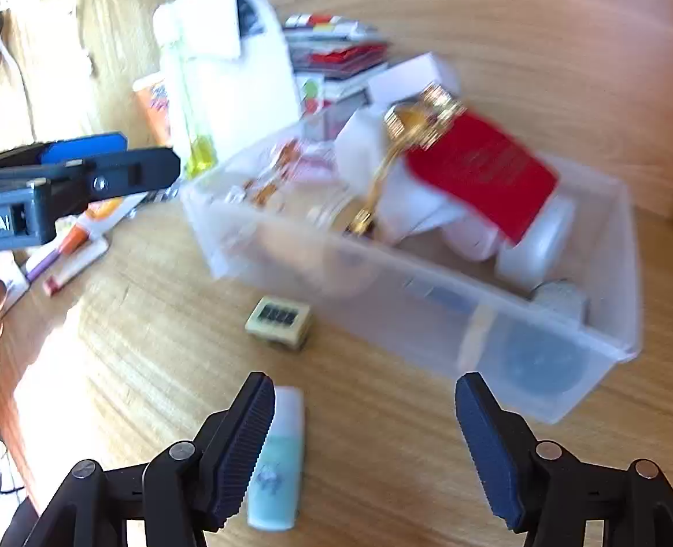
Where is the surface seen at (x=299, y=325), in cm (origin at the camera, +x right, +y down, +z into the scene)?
(-2.1, 2.9, 19.9)

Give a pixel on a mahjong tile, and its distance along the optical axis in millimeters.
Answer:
[276, 318], 204 millimeters

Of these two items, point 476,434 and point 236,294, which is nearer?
point 476,434

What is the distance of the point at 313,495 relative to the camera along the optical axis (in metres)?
0.14

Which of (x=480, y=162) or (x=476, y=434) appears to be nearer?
(x=476, y=434)

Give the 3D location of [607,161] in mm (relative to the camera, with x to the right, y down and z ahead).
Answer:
(276, -121, 278)

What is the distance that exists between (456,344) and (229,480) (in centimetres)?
11.7

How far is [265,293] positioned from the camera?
242mm

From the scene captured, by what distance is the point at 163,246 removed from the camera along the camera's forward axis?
0.30 meters

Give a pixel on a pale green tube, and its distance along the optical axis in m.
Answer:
[276,469], 0.139 m

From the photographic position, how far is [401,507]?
0.13m

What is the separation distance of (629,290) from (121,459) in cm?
27.2

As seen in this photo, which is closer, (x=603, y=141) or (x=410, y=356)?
(x=410, y=356)

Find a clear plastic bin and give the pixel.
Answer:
(571, 370)

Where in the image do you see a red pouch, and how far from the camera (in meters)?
[484, 173], 0.150 meters

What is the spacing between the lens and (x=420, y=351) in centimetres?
17.7

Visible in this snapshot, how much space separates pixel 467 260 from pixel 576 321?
0.367 ft

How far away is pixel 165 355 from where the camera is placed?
0.21 m

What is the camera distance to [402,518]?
128mm

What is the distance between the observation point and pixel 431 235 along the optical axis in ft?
0.89

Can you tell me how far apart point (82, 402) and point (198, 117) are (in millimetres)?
312
